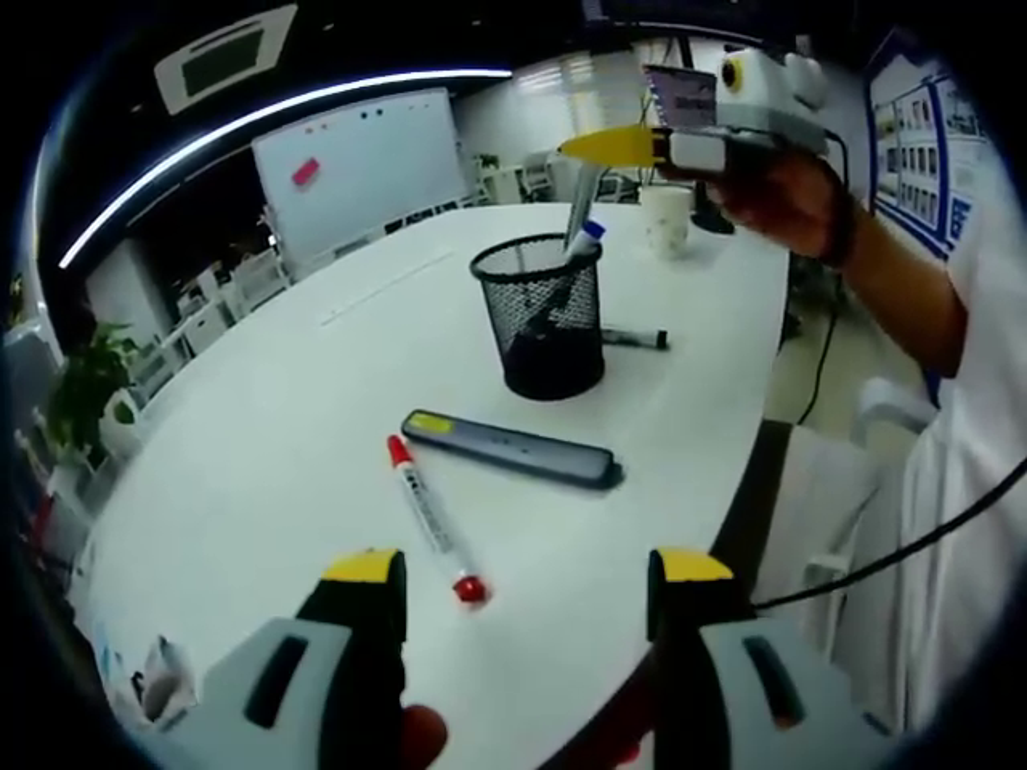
To reach the red-capped marker @ column 429, row 512, the paper cup would have to move horizontally in the image, toward the left.
The displacement taking the paper cup @ column 671, row 217 to the blue-capped marker @ column 591, row 235, expressed in the camera's left/right, up/down and forward/back, is 15.2 cm left, 13.1 cm down and 18.1 cm back.
the depth move for the black marker @ column 639, row 337 to reach the red-capped marker @ column 429, row 512, relative to the camera, is closer
